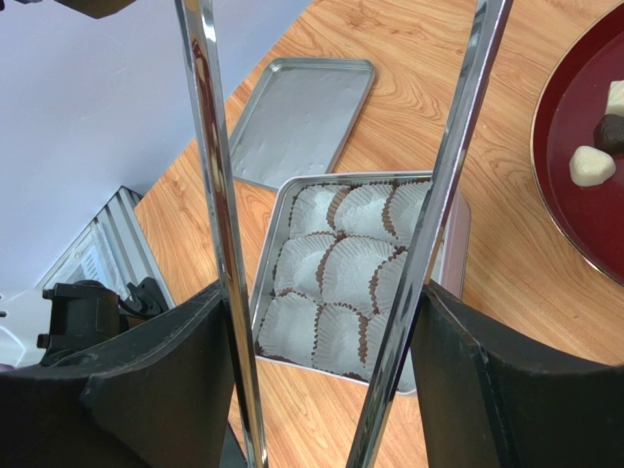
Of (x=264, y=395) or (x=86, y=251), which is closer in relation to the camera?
(x=264, y=395)

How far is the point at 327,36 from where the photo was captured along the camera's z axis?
0.568m

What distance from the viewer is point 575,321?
1.003 ft

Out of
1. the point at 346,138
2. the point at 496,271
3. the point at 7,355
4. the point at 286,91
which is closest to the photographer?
the point at 496,271

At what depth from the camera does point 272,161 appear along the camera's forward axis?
21.12 inches

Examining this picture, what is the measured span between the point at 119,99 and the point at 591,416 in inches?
27.27

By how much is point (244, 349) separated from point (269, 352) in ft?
0.968

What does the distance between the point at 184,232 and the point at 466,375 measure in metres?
0.549

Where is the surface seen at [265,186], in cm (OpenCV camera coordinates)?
(-5.8, -6.0, 52.7)

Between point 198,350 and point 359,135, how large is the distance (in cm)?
41.5

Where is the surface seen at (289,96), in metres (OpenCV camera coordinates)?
(-0.030, -0.185, 0.564)

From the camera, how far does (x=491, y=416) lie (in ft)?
0.221

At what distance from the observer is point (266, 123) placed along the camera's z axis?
56.9 centimetres

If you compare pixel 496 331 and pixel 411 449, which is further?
pixel 411 449

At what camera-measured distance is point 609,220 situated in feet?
1.025

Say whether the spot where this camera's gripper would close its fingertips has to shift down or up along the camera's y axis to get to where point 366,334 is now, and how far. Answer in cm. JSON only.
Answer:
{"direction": "down", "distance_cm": 6.9}

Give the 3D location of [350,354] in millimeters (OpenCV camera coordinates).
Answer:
(33, 103, 356)

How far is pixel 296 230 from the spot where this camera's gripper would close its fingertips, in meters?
0.305

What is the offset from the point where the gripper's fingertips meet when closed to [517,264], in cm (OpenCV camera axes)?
(16.7, 0.9, 19.2)

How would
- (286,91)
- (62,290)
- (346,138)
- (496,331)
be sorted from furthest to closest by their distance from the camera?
(286,91)
(346,138)
(62,290)
(496,331)

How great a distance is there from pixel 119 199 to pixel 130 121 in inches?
5.24

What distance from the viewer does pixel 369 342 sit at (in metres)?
0.352

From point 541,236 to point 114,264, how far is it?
22.85 inches

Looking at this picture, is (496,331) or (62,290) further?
(62,290)

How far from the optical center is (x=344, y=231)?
412 millimetres

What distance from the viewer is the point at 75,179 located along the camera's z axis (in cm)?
66.7

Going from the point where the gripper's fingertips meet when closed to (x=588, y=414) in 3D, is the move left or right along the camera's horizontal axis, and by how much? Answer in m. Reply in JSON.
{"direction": "right", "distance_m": 0.028}
